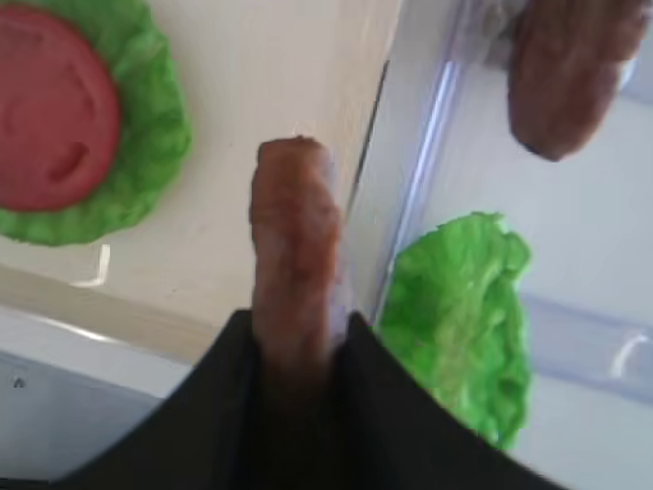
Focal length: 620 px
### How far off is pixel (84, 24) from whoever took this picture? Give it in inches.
roughly 9.6 inches

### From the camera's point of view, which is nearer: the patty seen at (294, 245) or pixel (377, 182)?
the patty seen at (294, 245)

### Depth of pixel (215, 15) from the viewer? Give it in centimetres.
roughly 25.8 centimetres

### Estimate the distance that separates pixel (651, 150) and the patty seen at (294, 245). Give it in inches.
roughly 8.4 inches

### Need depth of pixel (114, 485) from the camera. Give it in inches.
roughly 2.5 inches

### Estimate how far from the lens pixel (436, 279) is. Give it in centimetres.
roughly 26.7 centimetres

